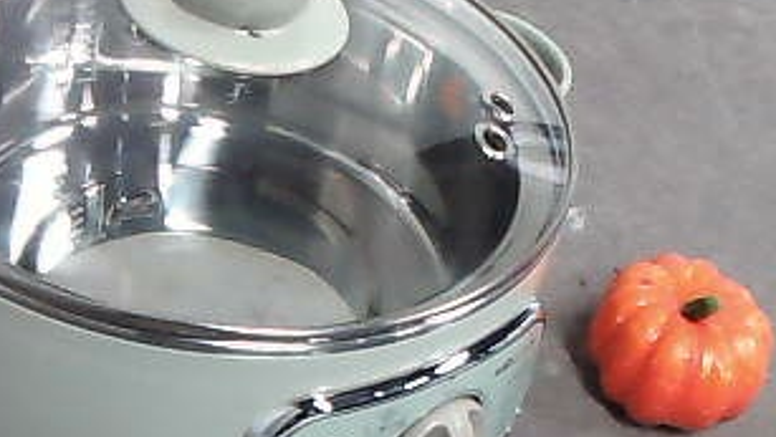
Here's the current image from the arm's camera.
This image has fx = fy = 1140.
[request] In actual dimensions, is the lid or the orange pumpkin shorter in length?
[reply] the orange pumpkin
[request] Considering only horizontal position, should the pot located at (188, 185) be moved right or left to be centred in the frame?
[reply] right
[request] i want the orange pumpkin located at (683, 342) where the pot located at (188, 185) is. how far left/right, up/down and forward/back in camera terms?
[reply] left: 0.213 meters, up: 0.067 meters, forward: 0.003 meters
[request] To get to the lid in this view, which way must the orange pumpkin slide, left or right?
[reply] left
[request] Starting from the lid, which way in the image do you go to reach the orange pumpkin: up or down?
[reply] down
